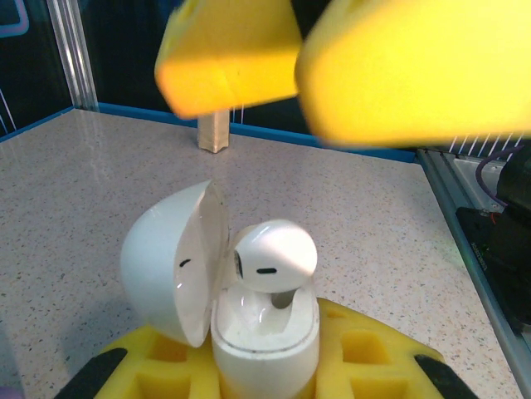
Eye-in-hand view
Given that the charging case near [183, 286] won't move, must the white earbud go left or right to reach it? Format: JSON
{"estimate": "left"}

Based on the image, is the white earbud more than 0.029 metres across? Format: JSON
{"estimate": false}

